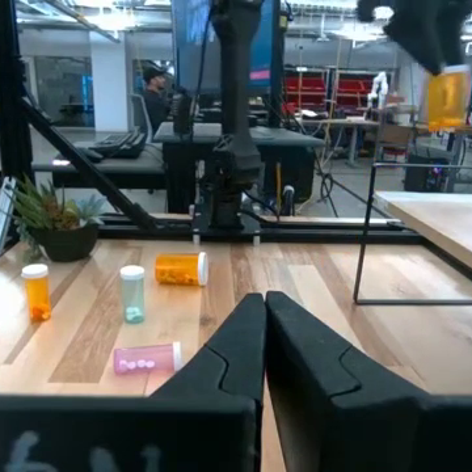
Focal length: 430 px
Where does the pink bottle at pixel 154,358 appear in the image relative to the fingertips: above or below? below
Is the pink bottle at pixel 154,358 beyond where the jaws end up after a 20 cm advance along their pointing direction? yes
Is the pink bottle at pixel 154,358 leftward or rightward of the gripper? left
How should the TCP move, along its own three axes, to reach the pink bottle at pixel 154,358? 8.3 cm to the left / 20.9 cm down / 26.2 cm forward
